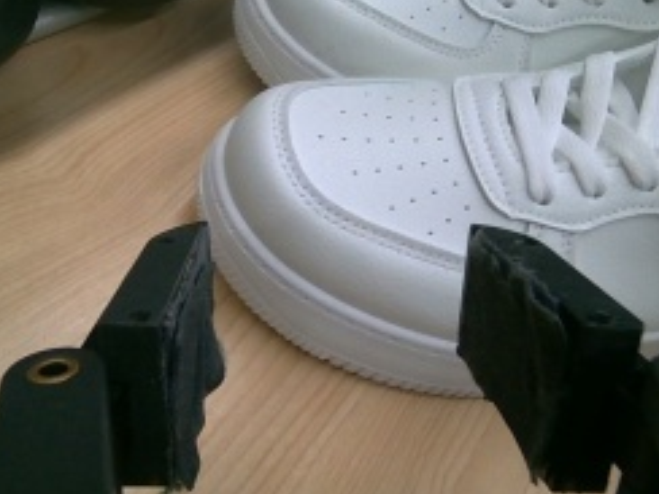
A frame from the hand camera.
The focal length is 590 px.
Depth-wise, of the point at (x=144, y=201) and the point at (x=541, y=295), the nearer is the point at (x=541, y=295).
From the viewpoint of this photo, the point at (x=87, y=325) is 17.4 cm away.
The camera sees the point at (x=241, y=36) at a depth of 25.0 cm.
